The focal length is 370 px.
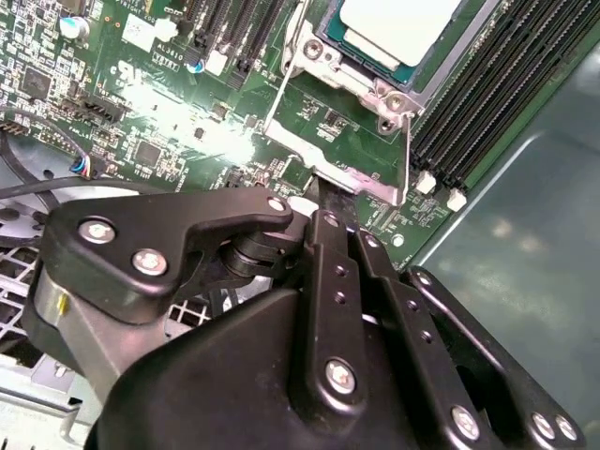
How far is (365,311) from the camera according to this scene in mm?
104

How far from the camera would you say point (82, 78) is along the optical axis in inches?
6.92

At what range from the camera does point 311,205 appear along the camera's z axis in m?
0.145

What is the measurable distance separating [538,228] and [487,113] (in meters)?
0.062

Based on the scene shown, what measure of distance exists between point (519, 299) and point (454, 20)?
124 mm

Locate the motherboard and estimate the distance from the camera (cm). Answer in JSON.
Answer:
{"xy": [141, 95], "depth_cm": 18.0}

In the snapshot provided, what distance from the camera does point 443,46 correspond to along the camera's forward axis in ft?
0.557

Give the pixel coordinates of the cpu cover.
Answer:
[313,157]

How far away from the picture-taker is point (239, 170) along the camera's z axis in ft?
0.655

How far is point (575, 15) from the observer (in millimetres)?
165

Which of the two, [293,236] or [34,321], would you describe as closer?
[34,321]

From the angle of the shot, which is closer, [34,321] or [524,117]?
[34,321]

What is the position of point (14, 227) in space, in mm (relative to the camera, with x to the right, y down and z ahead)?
(-169, 3, 219)

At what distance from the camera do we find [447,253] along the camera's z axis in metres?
0.205

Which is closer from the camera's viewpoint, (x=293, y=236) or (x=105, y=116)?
(x=293, y=236)

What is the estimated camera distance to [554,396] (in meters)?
0.123

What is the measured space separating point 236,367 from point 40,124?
0.615 ft

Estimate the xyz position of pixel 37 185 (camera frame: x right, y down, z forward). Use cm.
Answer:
(-13.0, -1.9, 18.3)

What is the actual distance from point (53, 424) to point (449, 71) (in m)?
0.250
